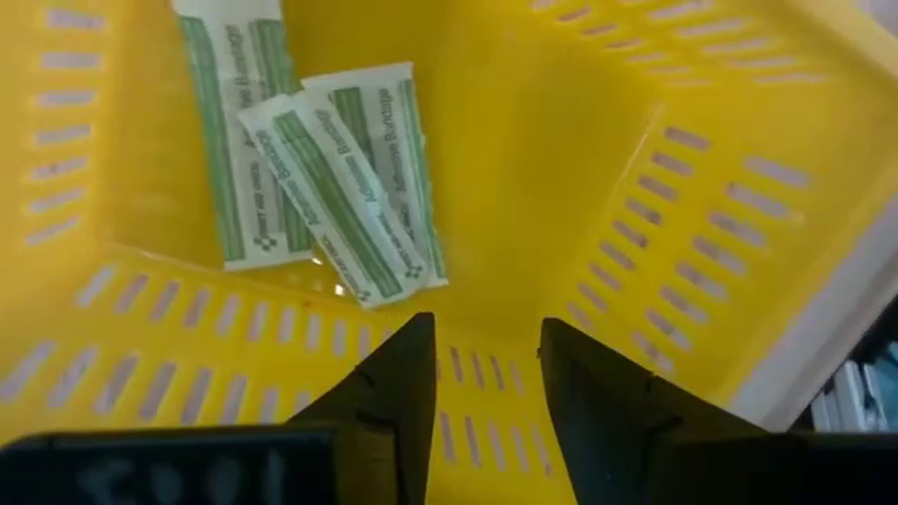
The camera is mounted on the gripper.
Q: State whether the white wipe packet located at [235, 39] appears left or right of the gripper.
[A] right
[B] left
A: B
Q: State whether the yellow perforated plastic tray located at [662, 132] appears left or right of the gripper.
[A] right
[B] left
A: A
Q: State whether the thin pale narrow strip packet located at [319, 166] appears left or right of the gripper.
[A] right
[B] left
A: B
